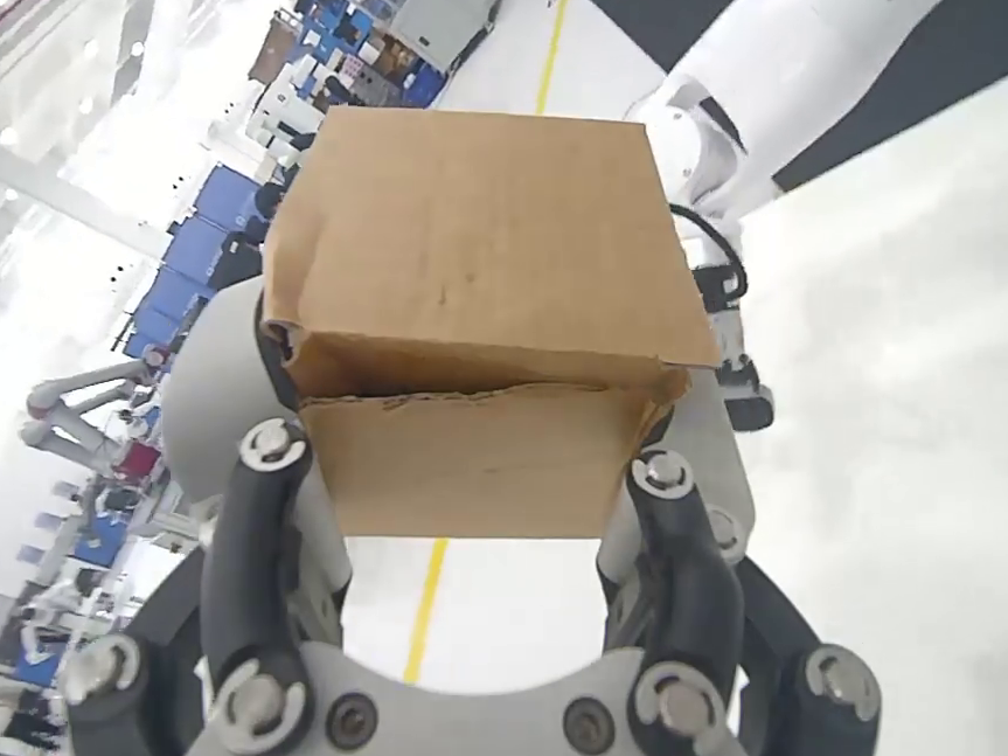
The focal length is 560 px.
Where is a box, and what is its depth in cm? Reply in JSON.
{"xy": [485, 306], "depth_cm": 10.1}
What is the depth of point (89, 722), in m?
0.065
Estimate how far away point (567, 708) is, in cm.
6.0
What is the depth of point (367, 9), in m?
6.270
